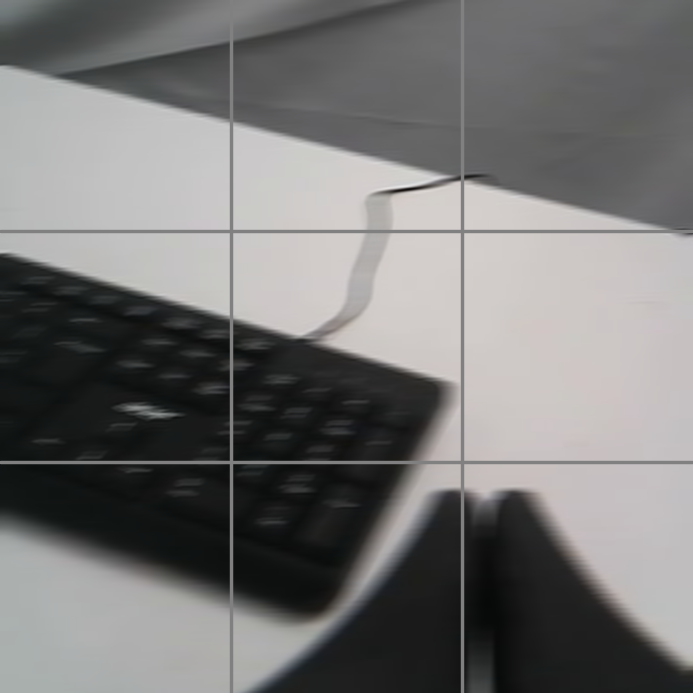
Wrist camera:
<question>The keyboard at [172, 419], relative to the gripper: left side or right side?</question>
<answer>Left.</answer>
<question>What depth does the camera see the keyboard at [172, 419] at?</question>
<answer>Around 0.373 meters.</answer>
